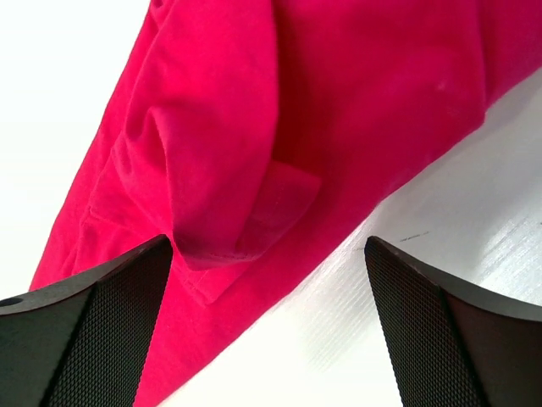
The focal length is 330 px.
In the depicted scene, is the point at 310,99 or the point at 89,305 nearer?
the point at 89,305

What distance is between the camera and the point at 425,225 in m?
0.152

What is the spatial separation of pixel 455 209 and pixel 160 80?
147 mm

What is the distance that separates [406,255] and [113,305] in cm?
9.8

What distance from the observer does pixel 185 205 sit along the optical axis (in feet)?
0.444

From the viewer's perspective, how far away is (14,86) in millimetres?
261

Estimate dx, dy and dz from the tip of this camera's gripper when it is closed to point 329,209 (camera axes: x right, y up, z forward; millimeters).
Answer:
(29, 15, 6)

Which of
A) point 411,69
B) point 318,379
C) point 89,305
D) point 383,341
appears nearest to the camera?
point 89,305

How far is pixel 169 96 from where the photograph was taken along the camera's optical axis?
0.501ft

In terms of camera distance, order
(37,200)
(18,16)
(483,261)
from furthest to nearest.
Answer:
(37,200) > (18,16) > (483,261)

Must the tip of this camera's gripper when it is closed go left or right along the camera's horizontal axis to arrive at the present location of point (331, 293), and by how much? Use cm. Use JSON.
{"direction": "right", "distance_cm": 3.5}

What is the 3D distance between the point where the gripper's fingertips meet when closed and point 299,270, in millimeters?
37

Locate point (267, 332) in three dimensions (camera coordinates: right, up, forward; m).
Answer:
(-0.003, -0.081, 0.206)

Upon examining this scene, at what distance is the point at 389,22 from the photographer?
0.124 meters

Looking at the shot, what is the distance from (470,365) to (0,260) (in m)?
0.417

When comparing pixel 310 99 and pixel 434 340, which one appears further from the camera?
pixel 310 99

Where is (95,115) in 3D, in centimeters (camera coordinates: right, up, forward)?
(-12.3, 6.1, 22.9)

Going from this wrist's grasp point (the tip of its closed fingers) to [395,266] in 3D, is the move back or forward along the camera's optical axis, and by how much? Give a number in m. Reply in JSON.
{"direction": "back", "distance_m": 0.034}

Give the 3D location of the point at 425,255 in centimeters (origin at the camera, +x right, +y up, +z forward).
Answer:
(7.2, -2.5, 15.6)

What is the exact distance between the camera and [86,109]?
23.1 cm

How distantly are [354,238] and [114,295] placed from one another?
0.114 m

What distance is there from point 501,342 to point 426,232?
97mm

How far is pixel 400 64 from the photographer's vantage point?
126 millimetres

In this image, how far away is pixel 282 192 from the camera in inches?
5.65

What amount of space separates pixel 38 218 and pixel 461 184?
0.322m

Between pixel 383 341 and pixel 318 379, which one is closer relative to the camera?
pixel 383 341

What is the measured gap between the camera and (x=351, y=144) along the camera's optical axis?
0.462 feet
